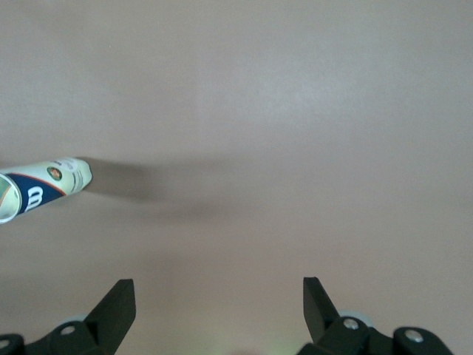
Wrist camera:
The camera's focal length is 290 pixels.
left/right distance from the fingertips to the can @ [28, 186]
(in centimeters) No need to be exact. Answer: 30 to the left
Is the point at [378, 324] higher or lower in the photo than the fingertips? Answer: lower
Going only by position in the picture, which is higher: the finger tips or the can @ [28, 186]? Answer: the can @ [28, 186]
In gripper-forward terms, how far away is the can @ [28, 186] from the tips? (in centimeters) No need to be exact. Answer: 27
